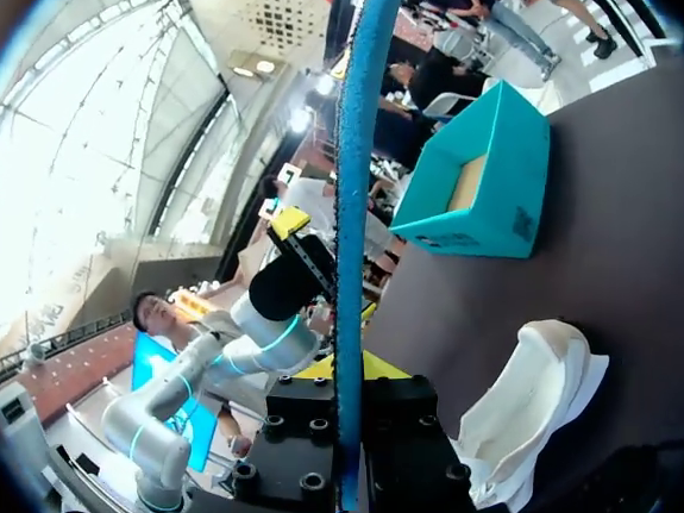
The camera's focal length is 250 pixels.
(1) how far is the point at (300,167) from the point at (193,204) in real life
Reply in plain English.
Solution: roughly 3.10 m
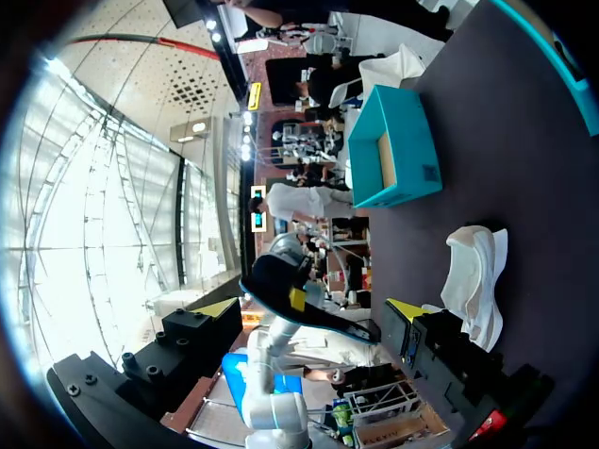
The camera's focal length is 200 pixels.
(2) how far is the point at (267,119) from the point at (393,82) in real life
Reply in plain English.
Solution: roughly 5.58 m
